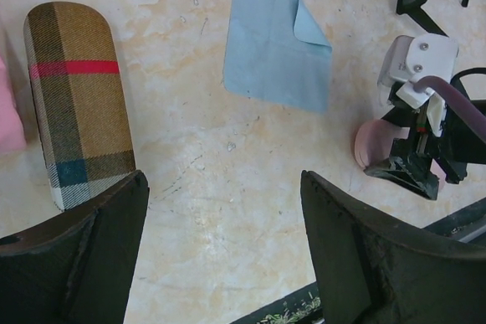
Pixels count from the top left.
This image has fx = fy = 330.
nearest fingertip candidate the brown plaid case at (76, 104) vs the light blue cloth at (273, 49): the brown plaid case
